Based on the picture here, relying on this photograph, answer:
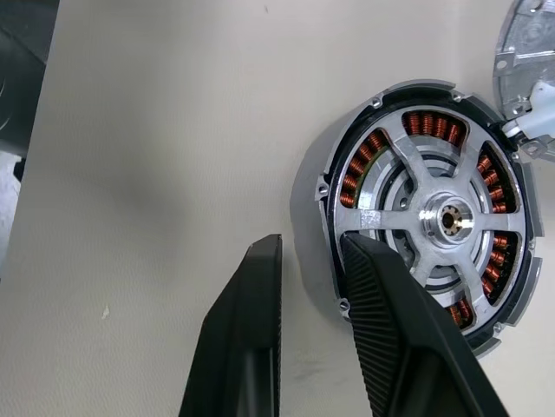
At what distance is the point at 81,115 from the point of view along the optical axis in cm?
10.9

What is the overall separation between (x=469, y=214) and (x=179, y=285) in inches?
3.80

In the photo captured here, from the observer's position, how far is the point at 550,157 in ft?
0.402

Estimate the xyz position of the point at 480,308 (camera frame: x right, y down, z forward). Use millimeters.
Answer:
(70, 34, 114)

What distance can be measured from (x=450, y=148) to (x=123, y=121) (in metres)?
0.111

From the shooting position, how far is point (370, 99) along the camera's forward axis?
10.9 centimetres

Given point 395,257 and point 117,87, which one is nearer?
point 395,257

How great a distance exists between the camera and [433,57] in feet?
0.505

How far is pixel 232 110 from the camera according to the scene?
0.403ft

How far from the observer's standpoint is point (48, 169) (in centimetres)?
10.5

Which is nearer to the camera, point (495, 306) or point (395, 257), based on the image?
point (395, 257)

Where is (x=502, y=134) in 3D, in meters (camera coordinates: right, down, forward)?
(0.082, -0.027, 0.121)

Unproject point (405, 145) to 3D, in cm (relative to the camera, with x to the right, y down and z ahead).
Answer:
(4.3, -2.1, 11.1)

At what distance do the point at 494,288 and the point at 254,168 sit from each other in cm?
9.5

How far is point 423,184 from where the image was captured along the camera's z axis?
0.359ft

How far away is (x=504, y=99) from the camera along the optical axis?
4.61 inches

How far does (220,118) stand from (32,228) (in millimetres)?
69

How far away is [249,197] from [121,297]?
0.052m

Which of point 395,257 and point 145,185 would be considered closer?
point 395,257

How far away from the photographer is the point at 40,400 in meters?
0.097
